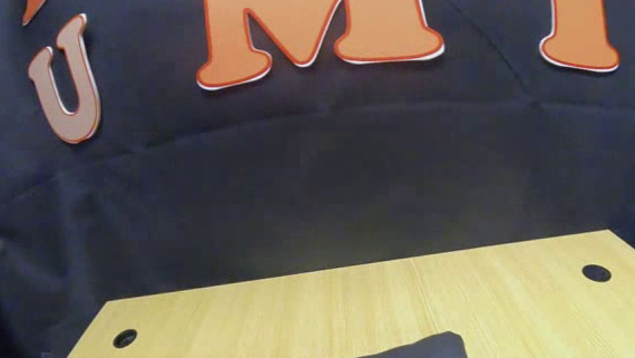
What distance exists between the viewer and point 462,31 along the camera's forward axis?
0.442m

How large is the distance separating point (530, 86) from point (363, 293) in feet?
1.471

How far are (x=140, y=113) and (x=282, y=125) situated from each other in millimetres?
246

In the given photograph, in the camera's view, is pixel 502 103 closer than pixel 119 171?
Yes

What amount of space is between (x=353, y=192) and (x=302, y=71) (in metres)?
0.220

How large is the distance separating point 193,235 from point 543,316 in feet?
1.898

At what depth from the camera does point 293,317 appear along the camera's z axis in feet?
1.615

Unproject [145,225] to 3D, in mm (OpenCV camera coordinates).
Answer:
(-322, 77, 612)

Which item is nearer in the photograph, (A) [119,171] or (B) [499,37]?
(B) [499,37]

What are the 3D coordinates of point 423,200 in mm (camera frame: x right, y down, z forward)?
(165, 34, 543)

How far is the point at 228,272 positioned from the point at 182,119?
12.55 inches

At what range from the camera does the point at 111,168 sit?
1.923 ft

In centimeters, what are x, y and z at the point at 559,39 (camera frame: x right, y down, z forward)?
(34.1, -27.8, 42.4)

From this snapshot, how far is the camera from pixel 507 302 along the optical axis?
0.418 m

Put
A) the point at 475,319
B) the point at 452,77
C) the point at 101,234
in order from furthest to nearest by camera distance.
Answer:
the point at 101,234
the point at 452,77
the point at 475,319

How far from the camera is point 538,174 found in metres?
0.510

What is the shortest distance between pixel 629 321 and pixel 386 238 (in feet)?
1.356

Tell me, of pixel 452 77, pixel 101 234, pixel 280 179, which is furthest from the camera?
pixel 101 234

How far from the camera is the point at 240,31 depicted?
1.542 feet

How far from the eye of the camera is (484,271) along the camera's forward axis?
0.511m

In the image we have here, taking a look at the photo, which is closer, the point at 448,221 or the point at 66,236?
the point at 448,221

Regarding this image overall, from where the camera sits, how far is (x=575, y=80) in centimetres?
44.6

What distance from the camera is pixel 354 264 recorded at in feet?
1.960
